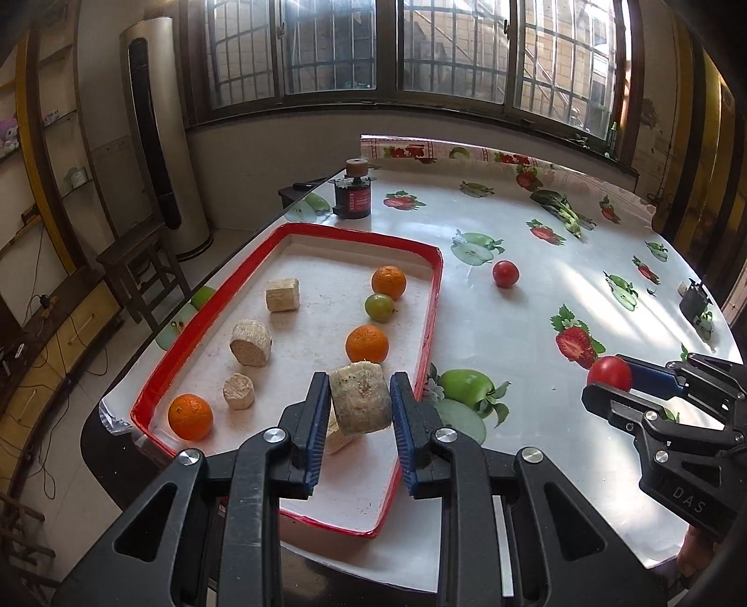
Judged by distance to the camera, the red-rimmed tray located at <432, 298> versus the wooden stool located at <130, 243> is closer.
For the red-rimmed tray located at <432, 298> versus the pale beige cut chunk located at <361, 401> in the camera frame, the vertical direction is up.
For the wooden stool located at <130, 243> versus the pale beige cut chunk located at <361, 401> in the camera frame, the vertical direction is up.
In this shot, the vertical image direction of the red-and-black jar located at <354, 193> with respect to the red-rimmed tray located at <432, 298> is up.
